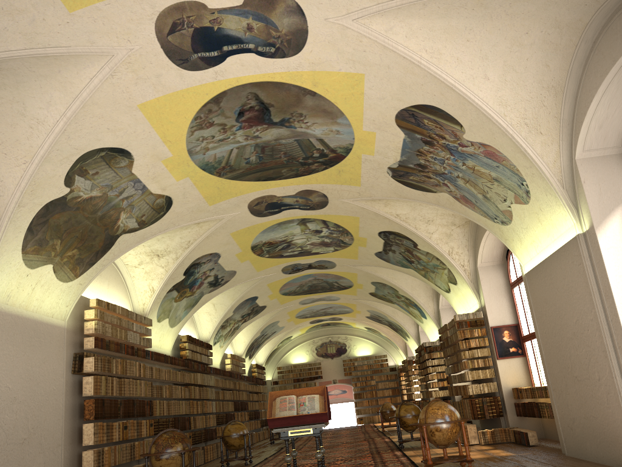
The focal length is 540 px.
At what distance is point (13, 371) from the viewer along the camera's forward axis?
10.8 meters

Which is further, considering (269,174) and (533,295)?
(269,174)

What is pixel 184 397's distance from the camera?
19.8m

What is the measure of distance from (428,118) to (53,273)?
881cm

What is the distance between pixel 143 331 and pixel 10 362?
588 cm

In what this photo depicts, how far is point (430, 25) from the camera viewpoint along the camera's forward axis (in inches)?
332

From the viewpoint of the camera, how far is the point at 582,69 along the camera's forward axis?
29.2 ft

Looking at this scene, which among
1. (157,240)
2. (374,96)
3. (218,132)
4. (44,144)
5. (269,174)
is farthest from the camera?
(157,240)

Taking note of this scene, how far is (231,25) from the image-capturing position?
8.62 metres

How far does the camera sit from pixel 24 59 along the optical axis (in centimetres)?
804

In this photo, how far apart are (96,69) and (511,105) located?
23.1 ft

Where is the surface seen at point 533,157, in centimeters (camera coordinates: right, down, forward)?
(400, -156, 967)

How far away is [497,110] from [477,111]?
35 centimetres

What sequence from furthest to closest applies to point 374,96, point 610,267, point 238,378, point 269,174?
point 238,378, point 269,174, point 374,96, point 610,267

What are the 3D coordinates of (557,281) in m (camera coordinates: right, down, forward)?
(4.94, 0.74, 10.80)

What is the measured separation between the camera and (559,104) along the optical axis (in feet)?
30.8

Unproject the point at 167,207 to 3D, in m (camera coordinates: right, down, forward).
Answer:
(-3.71, -0.96, 13.91)

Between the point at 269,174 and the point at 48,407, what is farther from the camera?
the point at 269,174

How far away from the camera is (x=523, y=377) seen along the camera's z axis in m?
16.0

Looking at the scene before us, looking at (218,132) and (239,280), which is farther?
(239,280)

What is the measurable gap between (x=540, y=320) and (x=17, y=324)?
11216 mm

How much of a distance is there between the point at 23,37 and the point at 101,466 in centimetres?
982

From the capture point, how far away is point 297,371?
134ft
